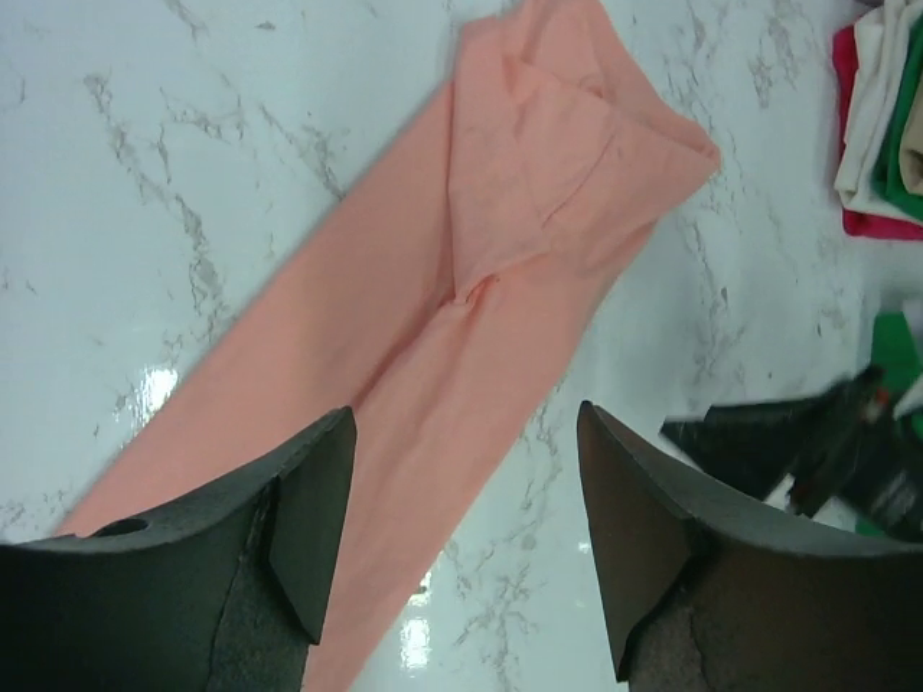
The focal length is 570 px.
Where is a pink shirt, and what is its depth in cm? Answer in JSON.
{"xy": [434, 309], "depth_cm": 42.2}
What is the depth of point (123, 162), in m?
0.346
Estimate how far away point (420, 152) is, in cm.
41.2
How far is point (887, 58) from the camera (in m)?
0.516
